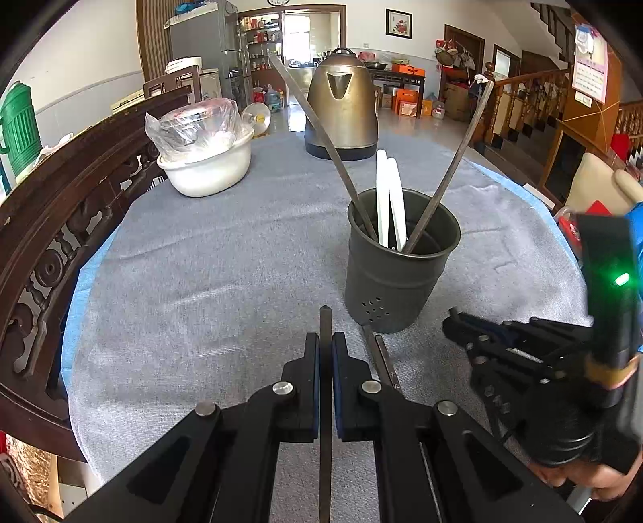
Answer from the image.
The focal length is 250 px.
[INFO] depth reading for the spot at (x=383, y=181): 17.2 centimetres
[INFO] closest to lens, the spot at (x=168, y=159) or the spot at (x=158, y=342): The spot at (x=158, y=342)
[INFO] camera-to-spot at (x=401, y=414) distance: 6.4 centimetres
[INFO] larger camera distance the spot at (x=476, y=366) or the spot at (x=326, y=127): The spot at (x=326, y=127)
